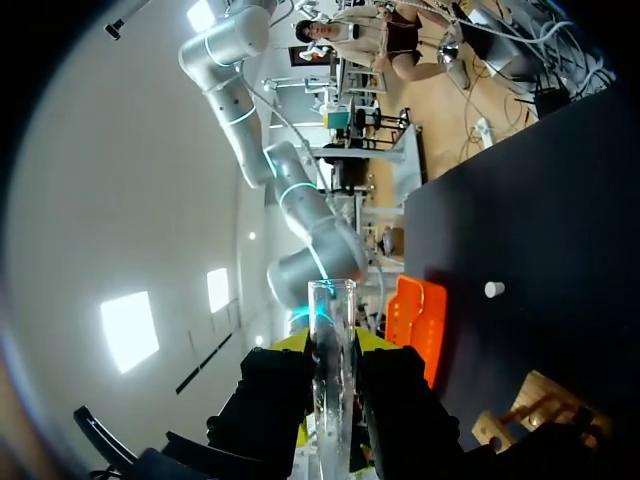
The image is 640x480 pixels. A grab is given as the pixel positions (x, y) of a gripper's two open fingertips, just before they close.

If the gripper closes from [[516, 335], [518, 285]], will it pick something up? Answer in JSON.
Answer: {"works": false, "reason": "misses"}

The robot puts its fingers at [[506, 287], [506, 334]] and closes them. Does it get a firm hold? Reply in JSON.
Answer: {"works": false, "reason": "finger_hits_object"}

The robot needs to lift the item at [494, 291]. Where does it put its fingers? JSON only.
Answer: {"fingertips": [[496, 274], [498, 303]]}

